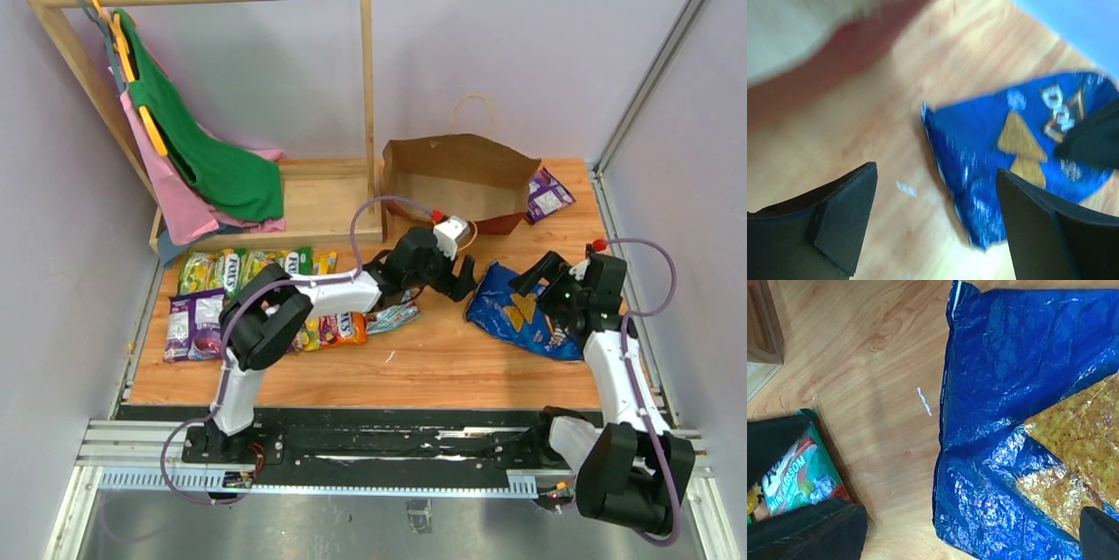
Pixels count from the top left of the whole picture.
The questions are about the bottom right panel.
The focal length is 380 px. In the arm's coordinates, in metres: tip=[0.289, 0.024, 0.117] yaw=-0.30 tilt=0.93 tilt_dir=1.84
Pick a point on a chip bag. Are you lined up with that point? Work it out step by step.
Chip bag: at (1049, 381)
Where the gripper would land if lowered straight down: (1055, 487)
Error right in the picture ≈ -0.004 m
Error up in the picture ≈ 0.058 m
Picture right, in the arm's axes = (cos(yaw), sin(yaw)) = (cos(-0.30), sin(-0.30)) = (0.955, -0.296)
Picture up, in the arm's axes = (-sin(yaw), cos(yaw)) = (0.296, 0.955)
Move = error right * picture right + error up * picture up = -0.004 * (0.955, -0.296) + 0.058 * (0.296, 0.955) = (0.013, 0.057) m
Goal = tip + move = (0.289, 0.024) + (0.013, 0.057) = (0.302, 0.081) m
Length of the move = sqrt(0.013^2 + 0.057^2) = 0.058 m
Lined up (within 0.02 m)? 0.058 >= 0.02, so no
